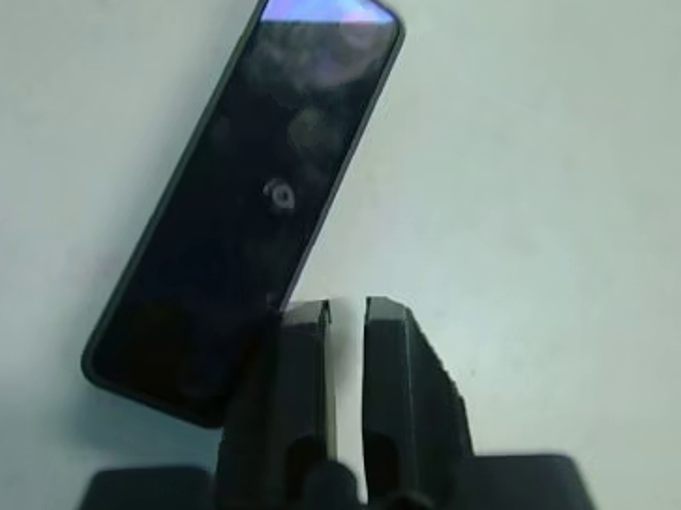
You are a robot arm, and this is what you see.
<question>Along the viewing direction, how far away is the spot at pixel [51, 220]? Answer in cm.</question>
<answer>10.7 centimeters</answer>
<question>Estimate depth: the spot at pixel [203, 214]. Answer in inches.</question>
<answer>4.2 inches</answer>
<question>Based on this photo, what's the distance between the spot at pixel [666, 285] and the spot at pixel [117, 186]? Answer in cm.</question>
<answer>14.2 centimeters</answer>
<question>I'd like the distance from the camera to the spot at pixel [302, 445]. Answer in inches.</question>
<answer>2.9 inches</answer>
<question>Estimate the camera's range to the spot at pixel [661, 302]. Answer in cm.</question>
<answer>15.2 centimeters</answer>
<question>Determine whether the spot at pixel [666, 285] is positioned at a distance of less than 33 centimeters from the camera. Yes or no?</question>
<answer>yes</answer>
